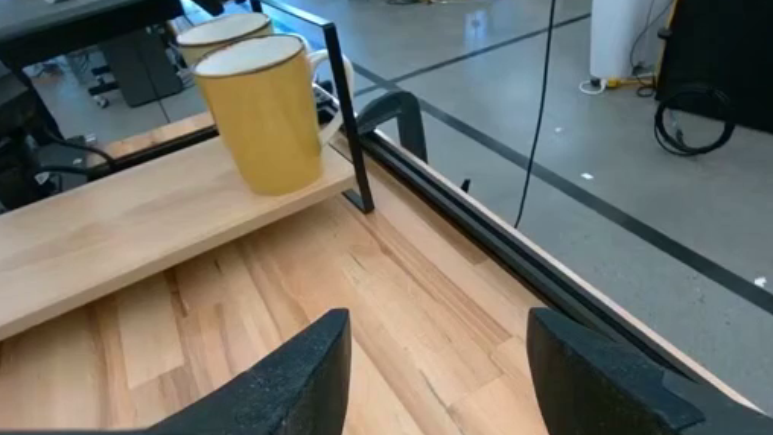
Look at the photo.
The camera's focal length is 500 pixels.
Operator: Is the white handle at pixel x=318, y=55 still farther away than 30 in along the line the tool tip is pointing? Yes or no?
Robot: No.
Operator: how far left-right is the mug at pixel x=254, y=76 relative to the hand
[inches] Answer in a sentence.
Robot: The sideways correction needed to align the end effector with the mug at pixel x=254, y=76 is 4.8 in to the left.
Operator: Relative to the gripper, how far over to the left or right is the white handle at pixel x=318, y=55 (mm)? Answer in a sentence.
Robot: The lateral shift required before the jaws line up with the white handle at pixel x=318, y=55 is 78 mm to the left.
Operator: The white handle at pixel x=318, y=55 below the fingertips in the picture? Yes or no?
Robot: No.
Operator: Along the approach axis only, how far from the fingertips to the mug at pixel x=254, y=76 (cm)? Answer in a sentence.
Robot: Counting only the direction the gripper points, the mug at pixel x=254, y=76 is ahead of the jaw tips by 30.3 cm.
